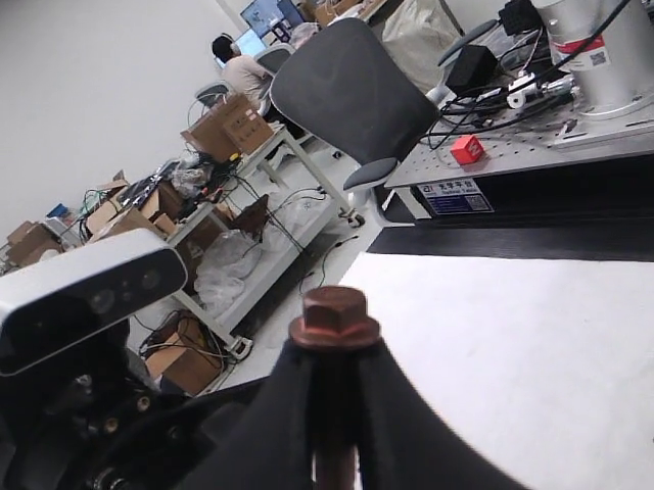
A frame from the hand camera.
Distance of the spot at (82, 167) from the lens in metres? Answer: around 3.7 meters
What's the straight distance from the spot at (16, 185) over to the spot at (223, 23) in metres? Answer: around 2.0 meters
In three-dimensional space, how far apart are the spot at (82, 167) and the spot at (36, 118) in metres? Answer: around 0.4 meters
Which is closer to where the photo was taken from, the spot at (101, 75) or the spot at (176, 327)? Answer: the spot at (176, 327)
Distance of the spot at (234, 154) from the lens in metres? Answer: around 2.5 meters
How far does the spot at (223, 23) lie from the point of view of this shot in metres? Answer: around 4.1 meters
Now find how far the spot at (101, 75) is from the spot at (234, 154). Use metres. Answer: around 1.9 meters
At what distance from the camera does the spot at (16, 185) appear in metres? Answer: around 3.5 meters
